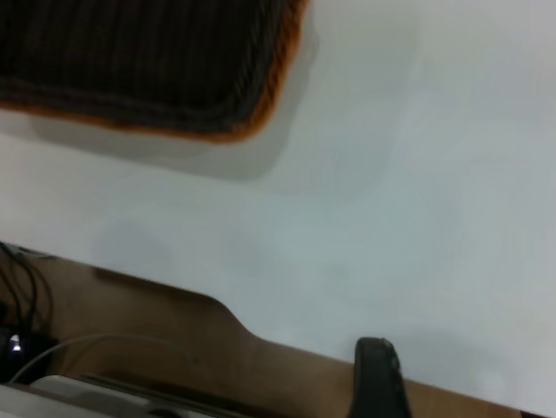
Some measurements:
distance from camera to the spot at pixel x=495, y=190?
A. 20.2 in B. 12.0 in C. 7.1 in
A.
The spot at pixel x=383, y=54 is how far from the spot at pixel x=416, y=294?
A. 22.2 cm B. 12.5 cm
A.
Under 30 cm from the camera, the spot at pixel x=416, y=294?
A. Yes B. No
B.
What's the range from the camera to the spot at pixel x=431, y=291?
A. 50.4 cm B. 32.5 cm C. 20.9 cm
A.
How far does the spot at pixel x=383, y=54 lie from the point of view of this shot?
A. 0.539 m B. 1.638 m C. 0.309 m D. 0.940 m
A.
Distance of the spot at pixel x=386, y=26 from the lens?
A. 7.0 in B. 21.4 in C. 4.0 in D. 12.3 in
B.
